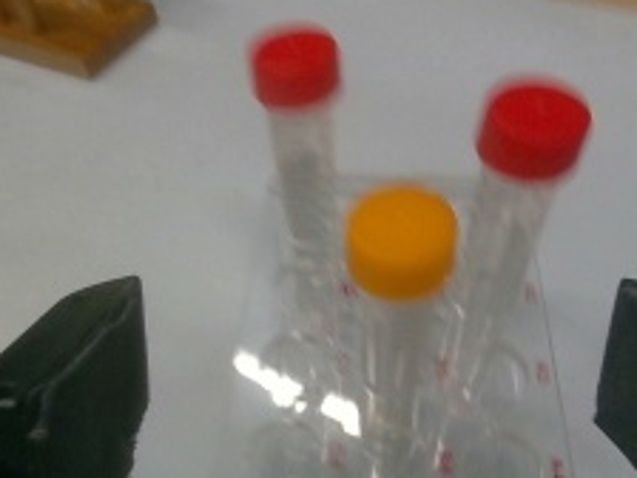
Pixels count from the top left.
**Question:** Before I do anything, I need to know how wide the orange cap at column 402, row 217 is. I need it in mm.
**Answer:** 19 millimeters

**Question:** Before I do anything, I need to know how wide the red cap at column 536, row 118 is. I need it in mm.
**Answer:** 19 millimeters

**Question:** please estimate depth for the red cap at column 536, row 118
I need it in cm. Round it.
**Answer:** 12 centimeters

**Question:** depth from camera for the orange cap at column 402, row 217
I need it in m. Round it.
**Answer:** 0.11 meters

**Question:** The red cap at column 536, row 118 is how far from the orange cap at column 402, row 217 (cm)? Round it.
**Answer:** 3 centimeters

